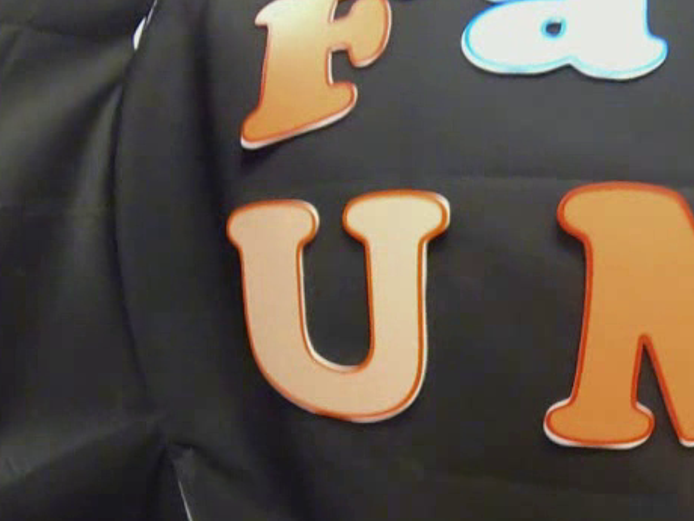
Depth of pixel [261, 367] from the viewer?
[A] 2.878 meters
[B] 0.645 meters
[C] 1.363 meters
Answer: B
what is distance between pixel [261, 367] and pixel [466, 461]
[A] 0.040 meters
[B] 0.157 meters
[C] 0.311 meters
[D] 0.079 meters
Answer: C
I need to know which of pixel [466, 461] and pixel [288, 295] is farther from the camera.
[A] pixel [466, 461]
[B] pixel [288, 295]
Answer: B
How far is pixel [328, 144] away from pixel [475, 408]?
[A] 0.180 meters
[B] 0.392 meters
Answer: B
How far would I have to move to get from pixel [243, 132] to pixel [231, 147] in a straight line?
[A] 0.031 meters
[B] 0.055 meters
Answer: A
What is the depth value of pixel [328, 144]?
[A] 0.224 meters
[B] 0.360 meters
[C] 0.581 meters
Answer: C
